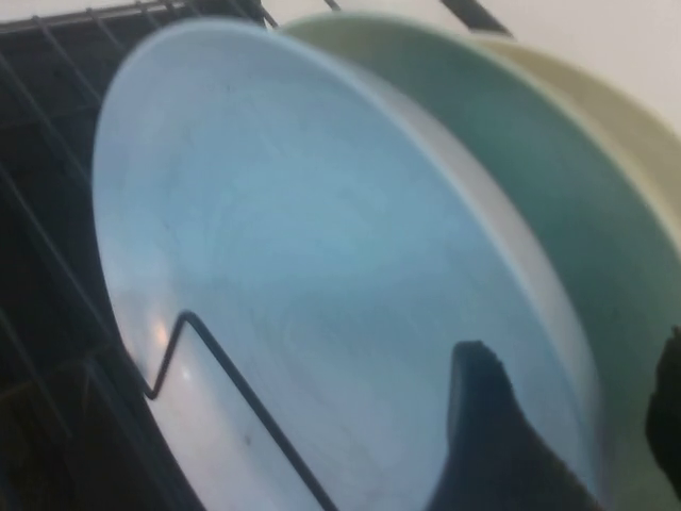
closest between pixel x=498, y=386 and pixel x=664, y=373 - Pixel x=498, y=386.
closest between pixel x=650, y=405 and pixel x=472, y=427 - Pixel x=472, y=427.
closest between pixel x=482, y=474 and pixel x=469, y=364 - Pixel x=482, y=474.
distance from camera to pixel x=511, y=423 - 8 cm.
